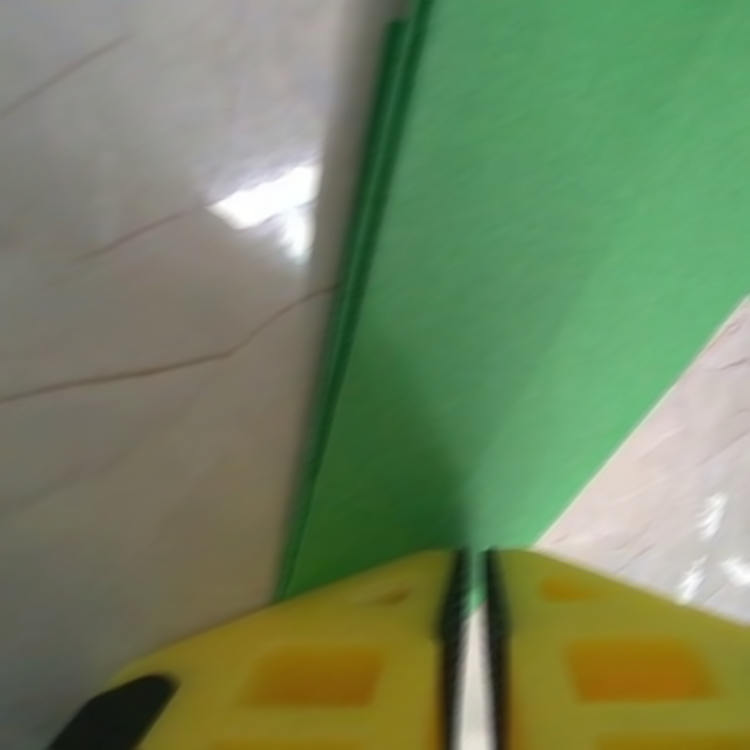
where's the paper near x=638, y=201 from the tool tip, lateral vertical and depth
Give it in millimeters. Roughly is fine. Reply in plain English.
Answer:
Move the gripper 18 mm right, 43 mm up and 13 mm forward.
